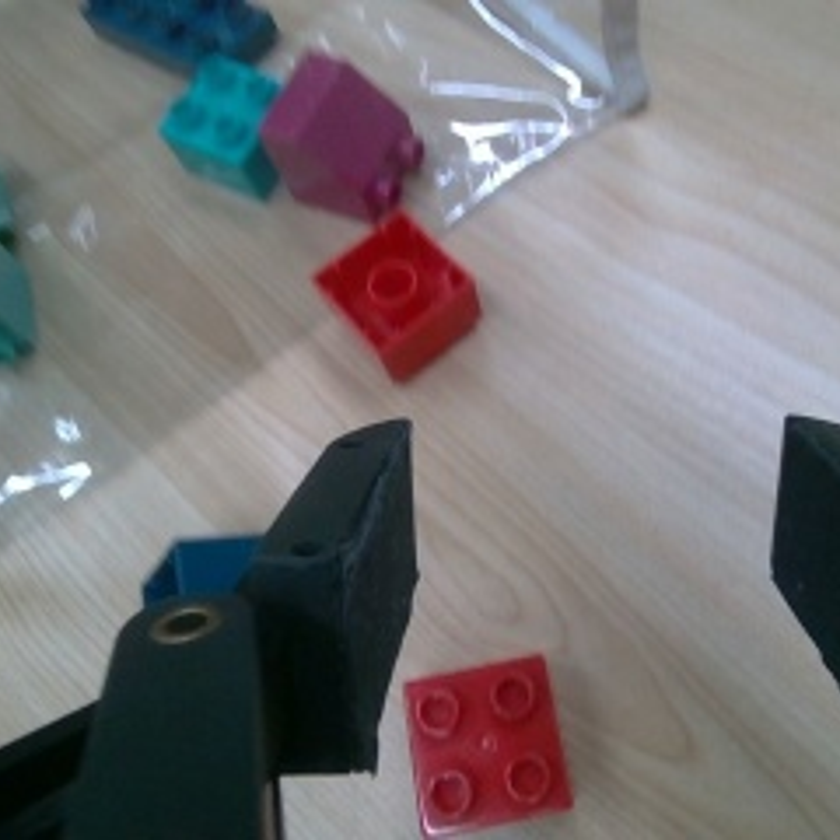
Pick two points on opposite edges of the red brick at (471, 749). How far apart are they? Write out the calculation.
Actual size ≈ 3.0 cm
Edges: (414, 761), (558, 731)
Size in the image = sqrt((558 - 414)^2 + (761 - 731)^2) = 147 px
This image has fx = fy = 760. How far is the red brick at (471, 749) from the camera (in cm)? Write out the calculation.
Depth = focal length * actual size / size in the image = 760 * 3.0 / 147 = 15.5 cm
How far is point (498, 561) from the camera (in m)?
0.191
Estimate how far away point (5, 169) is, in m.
0.251
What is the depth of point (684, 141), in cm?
23.4
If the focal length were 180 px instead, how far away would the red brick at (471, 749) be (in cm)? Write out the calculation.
Depth = focal length * actual size / size in the image = 180 * 3.0 / 147 = 3.7 cm
